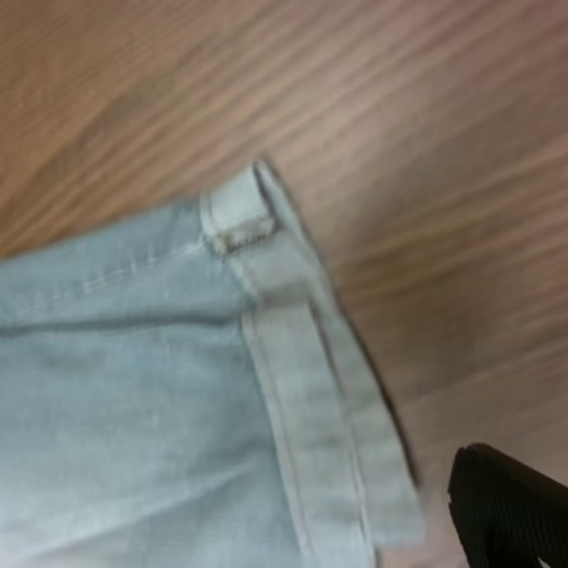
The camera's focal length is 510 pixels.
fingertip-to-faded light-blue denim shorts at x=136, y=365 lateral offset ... left 4 centimetres
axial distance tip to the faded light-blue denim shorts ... 17 centimetres
